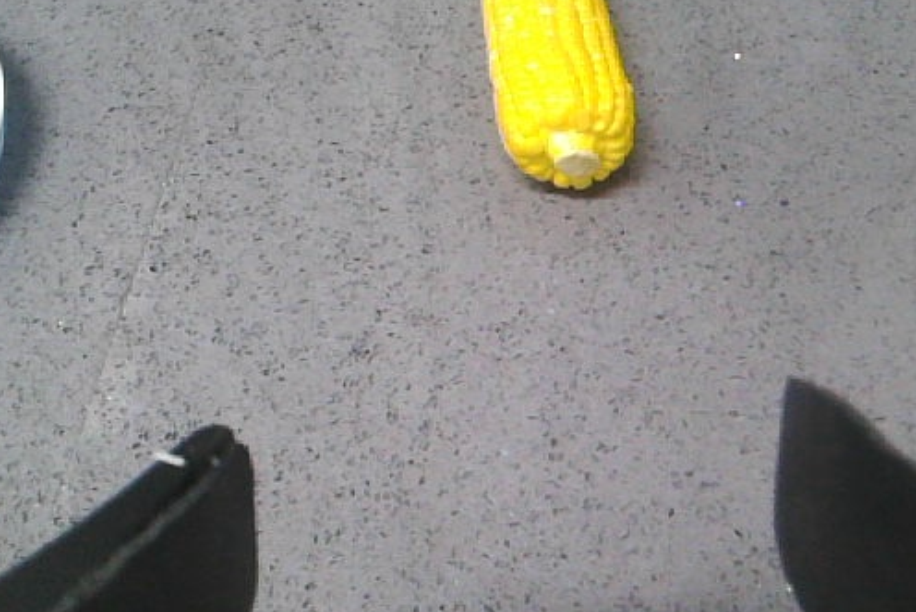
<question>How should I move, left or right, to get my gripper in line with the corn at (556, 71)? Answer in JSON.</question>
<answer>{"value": "right"}</answer>
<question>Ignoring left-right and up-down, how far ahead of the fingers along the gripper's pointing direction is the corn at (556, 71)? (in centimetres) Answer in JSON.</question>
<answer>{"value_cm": 22.3}</answer>
